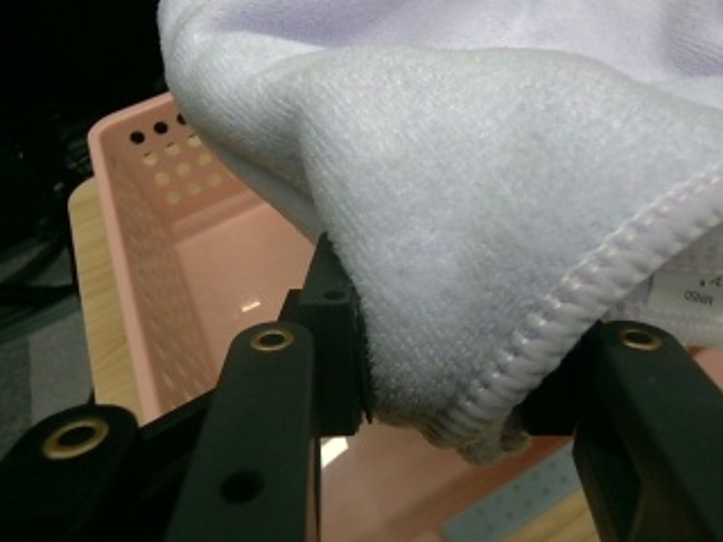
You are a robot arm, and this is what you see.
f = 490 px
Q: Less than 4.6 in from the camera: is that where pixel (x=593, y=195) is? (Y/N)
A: Y
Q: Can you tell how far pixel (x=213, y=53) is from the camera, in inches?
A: About 4.6 in from the camera.
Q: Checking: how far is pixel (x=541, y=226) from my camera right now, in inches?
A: Looks like 3.0 in.
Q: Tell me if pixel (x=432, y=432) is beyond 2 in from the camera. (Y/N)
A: Y
